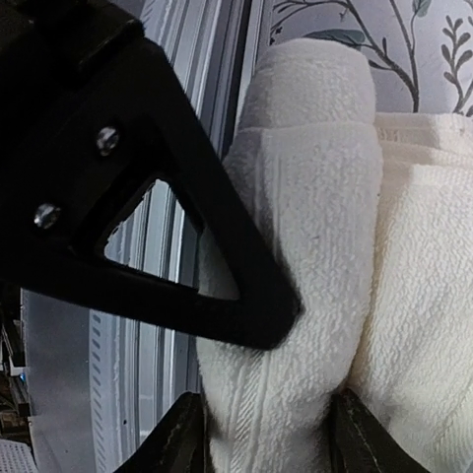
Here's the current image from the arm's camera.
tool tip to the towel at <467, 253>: 7.2 cm
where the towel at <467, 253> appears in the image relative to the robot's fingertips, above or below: above
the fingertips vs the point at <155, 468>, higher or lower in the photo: higher
